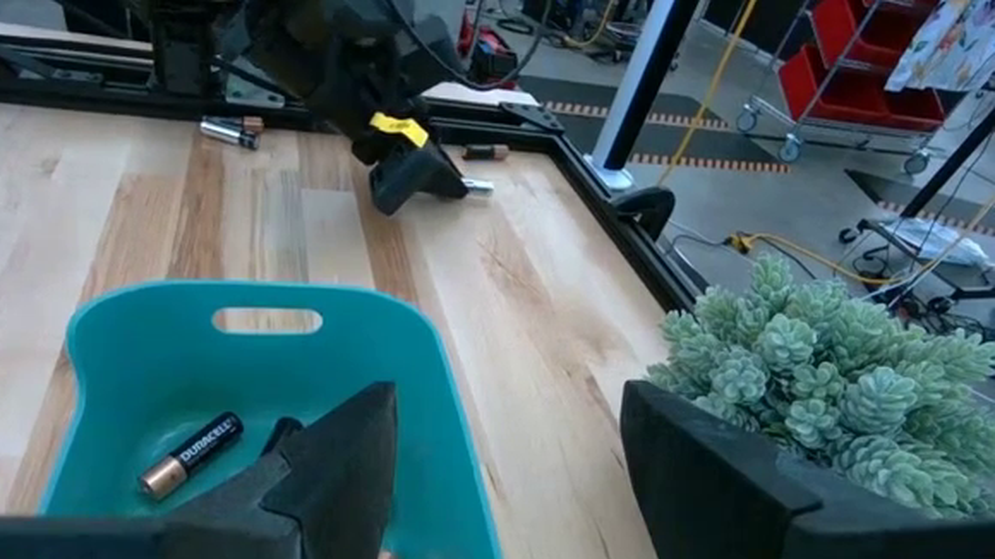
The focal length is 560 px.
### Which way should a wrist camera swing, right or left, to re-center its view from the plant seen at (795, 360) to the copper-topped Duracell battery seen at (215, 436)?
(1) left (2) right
(1) left

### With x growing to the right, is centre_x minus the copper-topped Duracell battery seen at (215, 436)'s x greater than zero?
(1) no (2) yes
(2) yes

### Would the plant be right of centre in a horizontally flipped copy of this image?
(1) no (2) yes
(1) no

